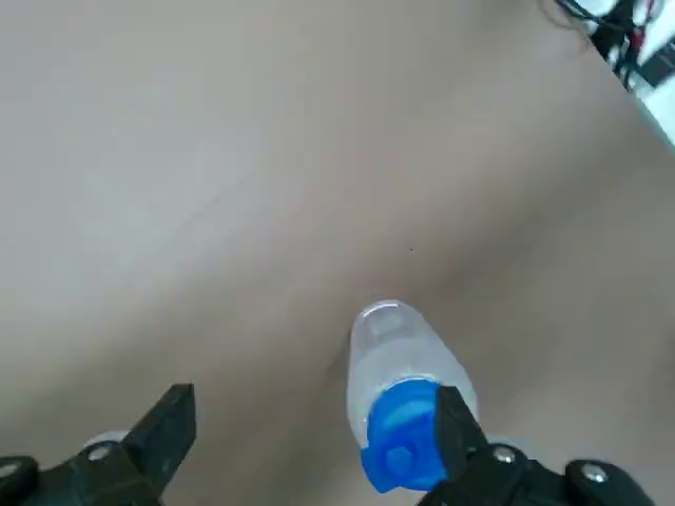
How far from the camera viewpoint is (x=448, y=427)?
120 mm

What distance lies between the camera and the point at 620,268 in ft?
1.519

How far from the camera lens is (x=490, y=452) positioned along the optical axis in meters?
0.097

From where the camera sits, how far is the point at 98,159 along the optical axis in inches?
18.78

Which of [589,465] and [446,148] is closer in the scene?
[589,465]

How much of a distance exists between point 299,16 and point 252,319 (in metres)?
0.353

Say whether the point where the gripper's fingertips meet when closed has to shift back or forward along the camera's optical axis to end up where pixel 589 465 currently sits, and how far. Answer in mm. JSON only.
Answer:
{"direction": "back", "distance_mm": 65}

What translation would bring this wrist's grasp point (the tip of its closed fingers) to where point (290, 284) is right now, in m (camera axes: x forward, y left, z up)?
(0.321, 0.048, 0.021)

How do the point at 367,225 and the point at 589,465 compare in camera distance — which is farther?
the point at 367,225

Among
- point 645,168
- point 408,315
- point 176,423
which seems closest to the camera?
point 176,423

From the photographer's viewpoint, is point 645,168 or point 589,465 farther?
point 645,168

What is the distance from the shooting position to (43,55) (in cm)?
47.4

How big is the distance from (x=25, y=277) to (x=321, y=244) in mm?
357

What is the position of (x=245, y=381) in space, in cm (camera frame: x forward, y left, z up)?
(48.5, 11.2, -14.5)

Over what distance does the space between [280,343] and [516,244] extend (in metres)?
0.296

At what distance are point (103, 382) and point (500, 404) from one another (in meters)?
0.473

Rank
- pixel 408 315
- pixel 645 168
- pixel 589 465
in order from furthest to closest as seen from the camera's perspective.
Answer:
pixel 645 168
pixel 408 315
pixel 589 465

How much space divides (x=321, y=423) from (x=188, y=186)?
1.050ft

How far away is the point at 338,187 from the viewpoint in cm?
47.0

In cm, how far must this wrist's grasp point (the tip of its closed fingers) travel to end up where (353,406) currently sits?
12.8

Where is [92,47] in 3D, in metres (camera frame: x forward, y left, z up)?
(0.471, 0.287, 0.245)

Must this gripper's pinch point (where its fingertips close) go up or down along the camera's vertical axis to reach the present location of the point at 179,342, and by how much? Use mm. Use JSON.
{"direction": "down", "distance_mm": 48}

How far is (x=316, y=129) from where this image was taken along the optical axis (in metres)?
0.467

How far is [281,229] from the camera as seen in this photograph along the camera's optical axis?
0.474m

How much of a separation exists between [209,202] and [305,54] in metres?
0.203

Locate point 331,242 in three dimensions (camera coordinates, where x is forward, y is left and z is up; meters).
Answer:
(0.473, 0.009, 0.018)

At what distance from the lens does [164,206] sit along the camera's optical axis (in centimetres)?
47.7
